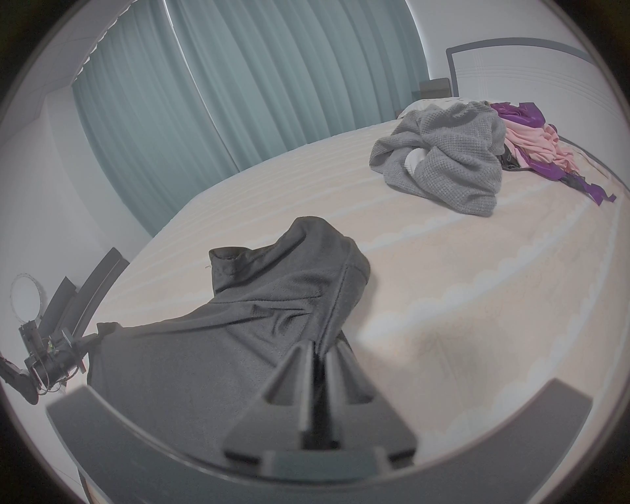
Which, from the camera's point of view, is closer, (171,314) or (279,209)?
(171,314)

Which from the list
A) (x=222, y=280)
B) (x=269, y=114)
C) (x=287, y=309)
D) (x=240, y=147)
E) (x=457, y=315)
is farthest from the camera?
(x=240, y=147)

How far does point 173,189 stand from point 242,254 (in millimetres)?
1881

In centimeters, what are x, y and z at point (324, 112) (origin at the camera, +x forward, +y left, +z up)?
(102.4, -7.3, 102.0)

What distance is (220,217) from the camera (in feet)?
1.300

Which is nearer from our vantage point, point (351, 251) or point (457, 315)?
point (457, 315)

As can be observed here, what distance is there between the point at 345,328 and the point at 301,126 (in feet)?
4.558

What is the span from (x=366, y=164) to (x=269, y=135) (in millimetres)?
1147

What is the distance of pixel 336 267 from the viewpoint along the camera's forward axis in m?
0.136

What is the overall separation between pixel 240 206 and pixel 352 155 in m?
0.324

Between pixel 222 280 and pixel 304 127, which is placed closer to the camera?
pixel 222 280

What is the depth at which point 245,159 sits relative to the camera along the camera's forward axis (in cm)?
121.9

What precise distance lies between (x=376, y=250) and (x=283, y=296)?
9.2 cm

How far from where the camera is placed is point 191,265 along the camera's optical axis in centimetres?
26.0

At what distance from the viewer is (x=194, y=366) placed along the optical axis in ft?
0.371

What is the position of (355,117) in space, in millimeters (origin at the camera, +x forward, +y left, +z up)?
(1058, -308, 1009)

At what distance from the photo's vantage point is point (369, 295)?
0.401ft

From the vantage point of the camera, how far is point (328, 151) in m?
0.558

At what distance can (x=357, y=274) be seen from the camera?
12.3cm

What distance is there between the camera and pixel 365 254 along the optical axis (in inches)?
5.96

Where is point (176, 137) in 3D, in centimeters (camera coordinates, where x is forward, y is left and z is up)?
(101.9, 118.6, 97.3)

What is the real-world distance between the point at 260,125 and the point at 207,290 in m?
1.349

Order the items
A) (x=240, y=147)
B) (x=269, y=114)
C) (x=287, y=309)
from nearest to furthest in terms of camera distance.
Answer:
(x=287, y=309)
(x=269, y=114)
(x=240, y=147)
